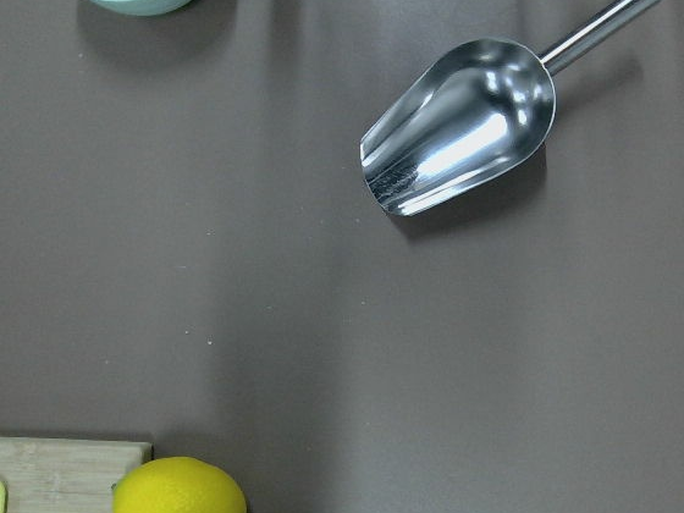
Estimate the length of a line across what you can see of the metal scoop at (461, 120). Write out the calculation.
Real size ≈ 20.3 cm
Edge pixels: (364, 177), (618, 29)
Size in pixels = √((618 − 364)² + (177 − 29)²) = 294 px
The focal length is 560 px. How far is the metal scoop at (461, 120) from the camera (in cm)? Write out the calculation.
Depth = focal length × real size / size in pixels = 560 × 20.3 / 294 = 38.7 cm
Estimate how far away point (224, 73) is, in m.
0.451
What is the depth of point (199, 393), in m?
0.415
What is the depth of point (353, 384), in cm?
41.0
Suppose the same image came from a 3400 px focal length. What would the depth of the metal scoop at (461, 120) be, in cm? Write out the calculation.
Depth = focal length × real size / size in pixels = 3400 × 20.3 / 294 = 234.8 cm
